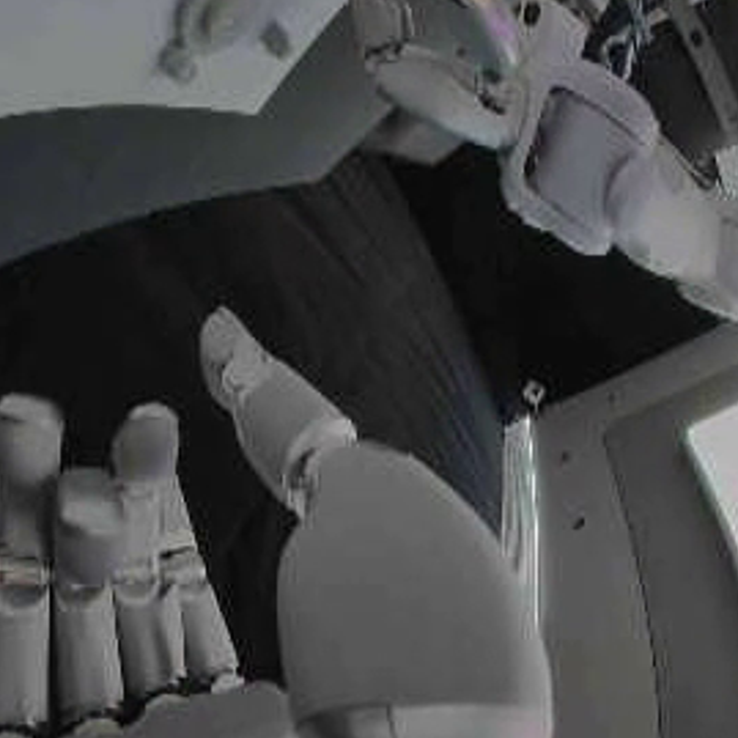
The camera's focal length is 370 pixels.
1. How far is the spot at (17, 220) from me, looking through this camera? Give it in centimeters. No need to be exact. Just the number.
18
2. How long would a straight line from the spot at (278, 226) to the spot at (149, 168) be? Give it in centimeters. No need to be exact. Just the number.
103
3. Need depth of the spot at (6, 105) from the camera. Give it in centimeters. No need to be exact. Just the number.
11
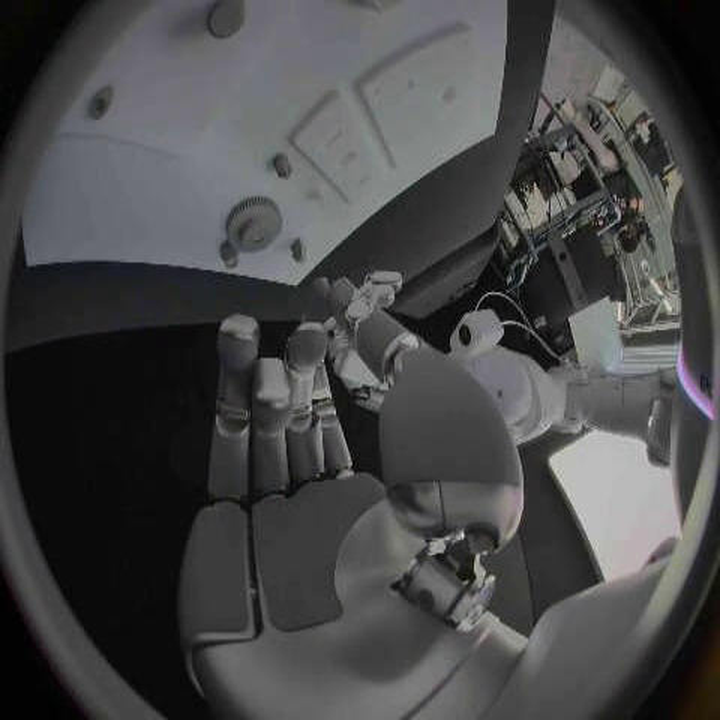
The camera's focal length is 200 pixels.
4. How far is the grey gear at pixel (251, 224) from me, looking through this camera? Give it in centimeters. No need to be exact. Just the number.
17
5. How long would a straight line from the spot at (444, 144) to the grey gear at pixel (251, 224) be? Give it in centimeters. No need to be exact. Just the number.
24
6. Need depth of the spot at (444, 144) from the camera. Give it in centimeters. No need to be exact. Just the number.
18
